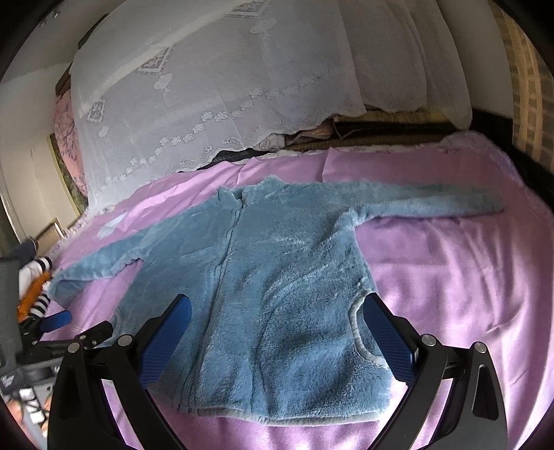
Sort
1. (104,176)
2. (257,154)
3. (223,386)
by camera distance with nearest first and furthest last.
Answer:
(223,386) < (257,154) < (104,176)

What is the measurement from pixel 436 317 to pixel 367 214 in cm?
17.1

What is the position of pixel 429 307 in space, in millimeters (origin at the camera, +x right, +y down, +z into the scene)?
(146, 70, 159)

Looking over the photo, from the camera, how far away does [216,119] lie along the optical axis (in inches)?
27.55

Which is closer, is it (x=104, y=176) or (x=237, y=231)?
(x=237, y=231)

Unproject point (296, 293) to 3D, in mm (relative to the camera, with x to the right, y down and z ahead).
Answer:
(19, 58, 206)

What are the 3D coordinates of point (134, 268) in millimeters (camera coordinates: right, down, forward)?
(-268, 62, 331)

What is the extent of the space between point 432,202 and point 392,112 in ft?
1.460

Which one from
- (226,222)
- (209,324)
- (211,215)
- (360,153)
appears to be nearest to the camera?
(209,324)

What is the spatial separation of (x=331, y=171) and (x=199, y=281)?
0.346m

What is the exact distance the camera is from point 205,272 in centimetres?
26.1

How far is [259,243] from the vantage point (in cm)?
29.7

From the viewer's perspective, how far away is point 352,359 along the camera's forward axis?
0.134 m

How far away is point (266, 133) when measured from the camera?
0.693 m

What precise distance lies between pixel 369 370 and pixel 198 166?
89.1 cm

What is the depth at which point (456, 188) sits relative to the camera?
28.4 centimetres

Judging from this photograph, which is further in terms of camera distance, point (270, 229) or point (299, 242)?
point (270, 229)

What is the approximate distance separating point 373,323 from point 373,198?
0.276m

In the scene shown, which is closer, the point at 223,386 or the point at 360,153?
the point at 223,386

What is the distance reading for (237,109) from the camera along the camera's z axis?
0.664 metres

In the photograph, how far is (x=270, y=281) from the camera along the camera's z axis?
231 millimetres

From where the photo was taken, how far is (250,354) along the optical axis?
0.168 metres

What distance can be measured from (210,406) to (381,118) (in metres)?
0.757
